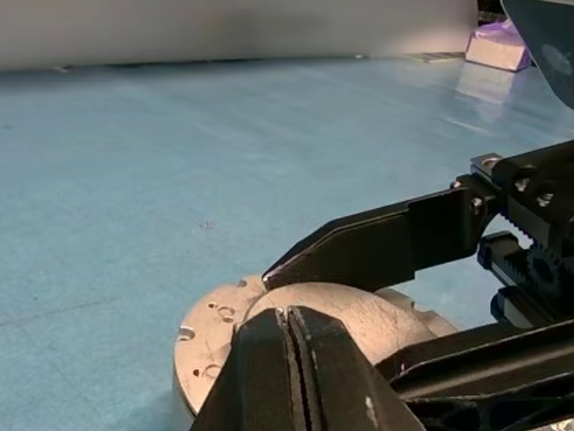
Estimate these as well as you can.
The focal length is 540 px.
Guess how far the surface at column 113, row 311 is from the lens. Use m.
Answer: 0.215 m
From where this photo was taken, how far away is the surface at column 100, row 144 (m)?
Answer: 0.373 m
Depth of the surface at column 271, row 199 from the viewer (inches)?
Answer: 13.5 in
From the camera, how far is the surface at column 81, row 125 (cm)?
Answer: 40.5 cm
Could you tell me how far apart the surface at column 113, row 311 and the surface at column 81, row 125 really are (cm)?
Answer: 23.5 cm
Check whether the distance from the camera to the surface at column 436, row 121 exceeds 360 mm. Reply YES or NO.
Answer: YES
